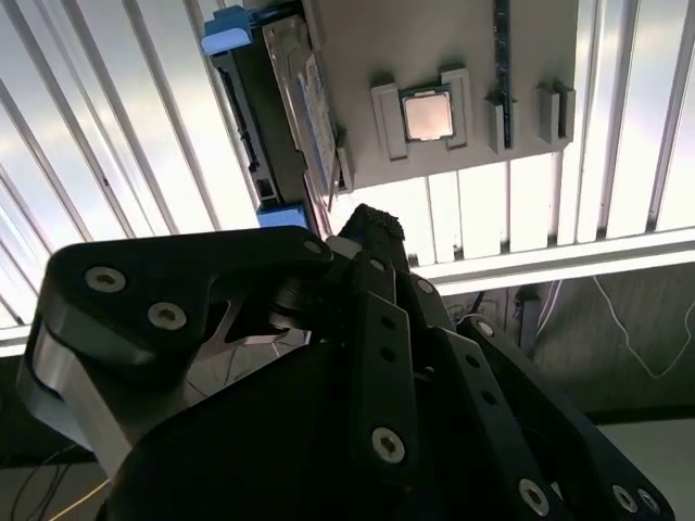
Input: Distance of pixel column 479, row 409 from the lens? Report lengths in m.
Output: approximately 0.079 metres
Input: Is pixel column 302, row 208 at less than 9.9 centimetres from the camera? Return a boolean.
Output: false
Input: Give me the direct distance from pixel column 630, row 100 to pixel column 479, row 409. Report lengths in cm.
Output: approximately 32.4 centimetres
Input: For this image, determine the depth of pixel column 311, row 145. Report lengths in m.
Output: approximately 0.195 metres
